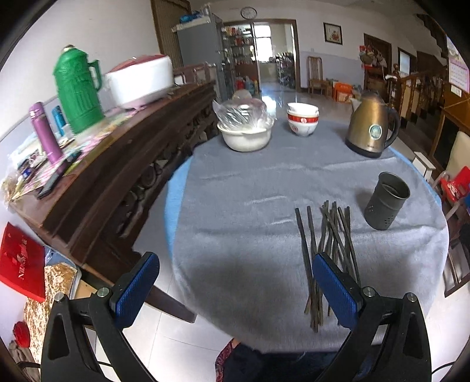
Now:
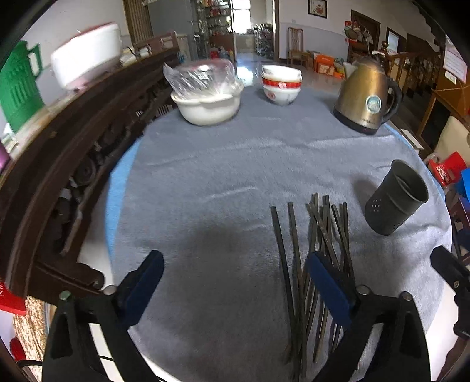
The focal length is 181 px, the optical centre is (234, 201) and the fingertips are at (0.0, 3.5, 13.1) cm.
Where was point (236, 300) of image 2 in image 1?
[270, 267]
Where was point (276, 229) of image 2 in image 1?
[299, 222]
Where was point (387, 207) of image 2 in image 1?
[379, 208]
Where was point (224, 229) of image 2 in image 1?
[262, 222]
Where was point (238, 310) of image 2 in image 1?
[271, 274]
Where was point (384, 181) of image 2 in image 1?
[376, 189]
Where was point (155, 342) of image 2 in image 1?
[208, 297]
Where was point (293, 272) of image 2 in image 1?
[311, 250]
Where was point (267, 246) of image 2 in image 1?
[293, 233]
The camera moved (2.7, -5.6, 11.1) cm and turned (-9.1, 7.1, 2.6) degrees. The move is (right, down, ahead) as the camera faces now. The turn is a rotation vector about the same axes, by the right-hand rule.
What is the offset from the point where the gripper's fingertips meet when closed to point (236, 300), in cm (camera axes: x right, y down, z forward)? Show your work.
Match in image 1: (270, 267)
Lens distortion: too large to triangulate
Estimated depth ≈ 19.1 cm
Right of the camera ≈ 0.2 cm
Down from the camera ≈ 11.7 cm
Offset = (right, down, depth) - fingertips = (0.2, 11.7, 19.1) - (0.0, 3.5, 13.1) = (0.2, 8.2, 6.0) cm
Would the fingertips close on that exact spot? no
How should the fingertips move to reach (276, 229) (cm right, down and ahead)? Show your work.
Match in image 1: (299, 222)
Lens distortion: small
Without the rotation = (299, 222) rotated by (9.1, -7.1, -2.6) degrees = (275, 191)
Parallax in y = 191 - 229 = -38 px
Pixels from centre = 191 - 201 = -10 px
Depth = (focal length × move down - pixels from centre × move ahead) / parallax = (181 × (-5.6) - (-10) × 11.1) / (-38) = (-1013.6 - (-111)) / (-38) = -902.6 / (-38) = 23.8 cm
Right of the camera = (x - centre x) × depth / focal length = (276 - 234) × 23.8 / 181 = 5.5 cm
Down from the camera = (y - centre y) × depth / focal length = (229 - 201) × 23.8 / 181 = 3.7 cm
Offset = (right, down, depth) - fingertips = (5.5, 3.7, 23.8) - (0.0, 3.5, 13.1) = (5.5, 0.2, 10.7) cm
Would the fingertips close on that exact spot? no
